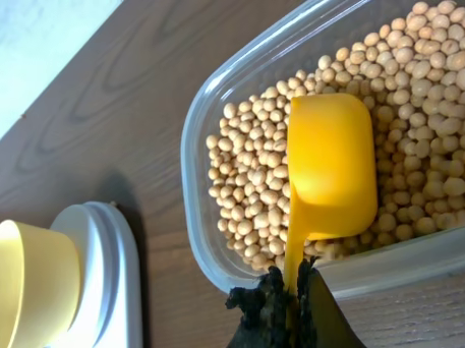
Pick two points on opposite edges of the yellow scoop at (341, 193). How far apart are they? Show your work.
Real size ≈ 3.3 cm
Edges: (291, 192), (377, 195)
Apparent size = √((377 - 291)² + (195 - 192)²) = 86 px
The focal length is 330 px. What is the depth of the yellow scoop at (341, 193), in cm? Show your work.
Depth = focal length × real size / apparent size = 330 × 3.3 / 86 = 12.7 cm
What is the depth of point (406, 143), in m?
0.13
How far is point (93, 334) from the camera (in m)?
0.28
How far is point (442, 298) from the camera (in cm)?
15.9
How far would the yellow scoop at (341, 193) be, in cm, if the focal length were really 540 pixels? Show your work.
Depth = focal length × real size / apparent size = 540 × 3.3 / 86 = 20.7 cm
